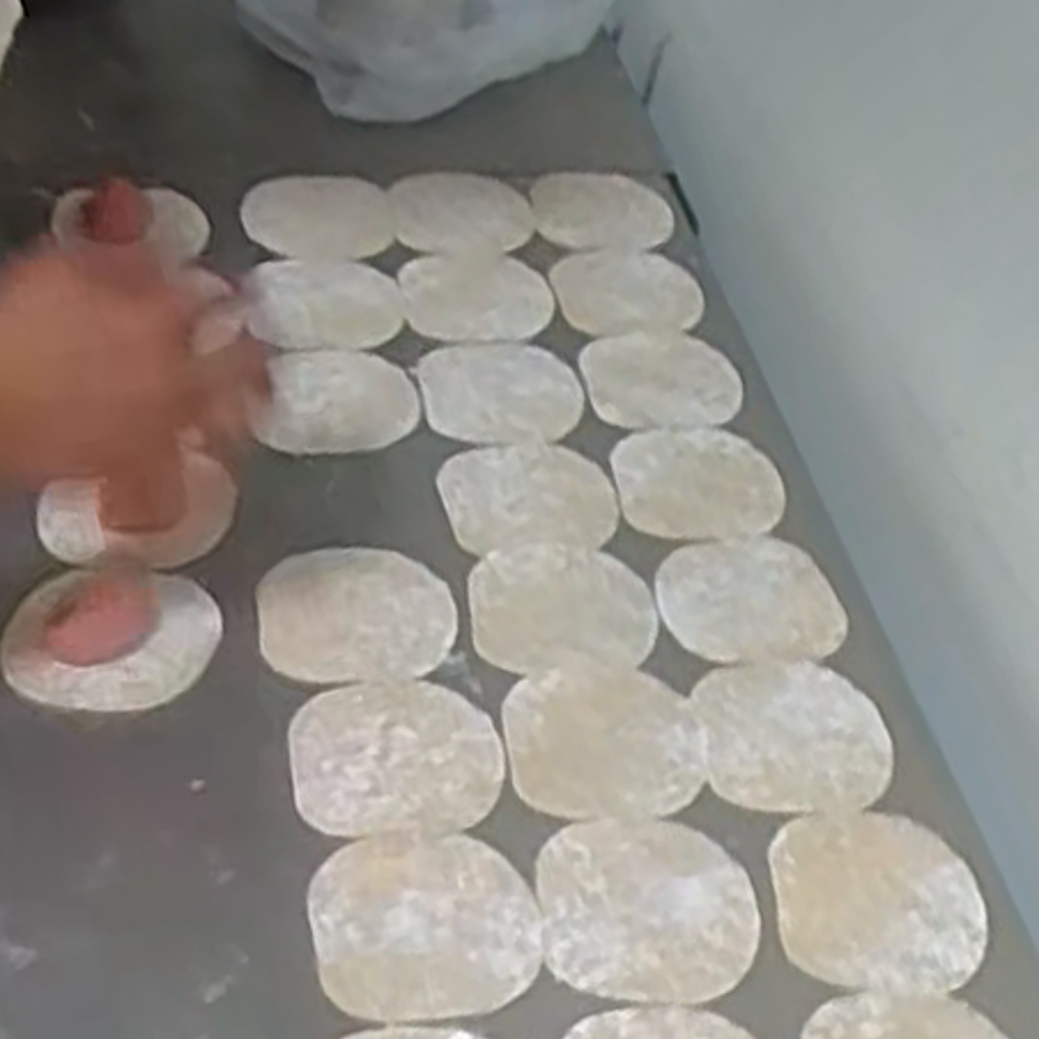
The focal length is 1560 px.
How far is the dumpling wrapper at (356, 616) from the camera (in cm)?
69.9
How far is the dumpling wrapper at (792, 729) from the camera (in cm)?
67.5
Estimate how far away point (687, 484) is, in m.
0.78
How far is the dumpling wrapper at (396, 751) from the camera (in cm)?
64.3
